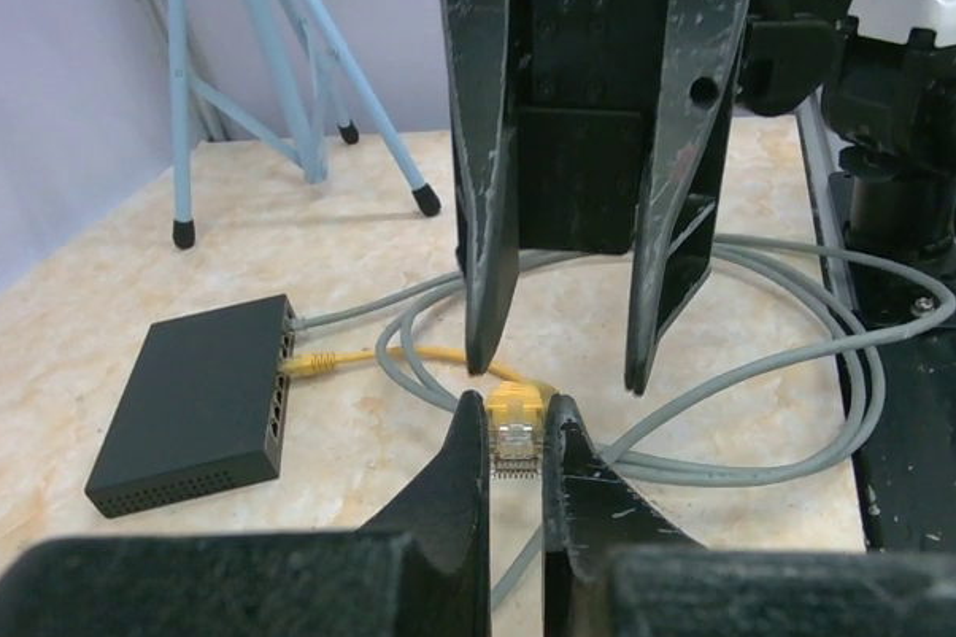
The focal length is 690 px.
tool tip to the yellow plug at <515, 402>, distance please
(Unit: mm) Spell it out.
fourteen millimetres
